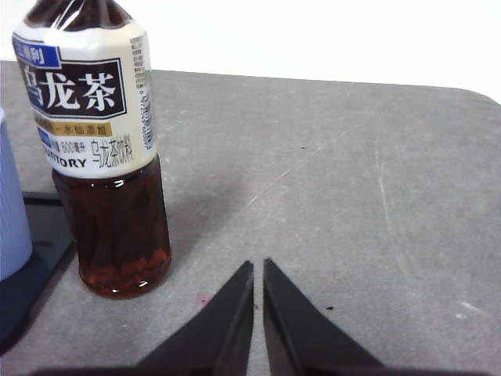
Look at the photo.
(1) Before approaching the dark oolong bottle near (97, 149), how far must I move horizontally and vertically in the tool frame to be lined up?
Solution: It's 7.9 centimetres left and 2.6 centimetres up.
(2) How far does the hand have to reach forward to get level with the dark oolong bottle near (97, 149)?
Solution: Around 6.5 centimetres to go.
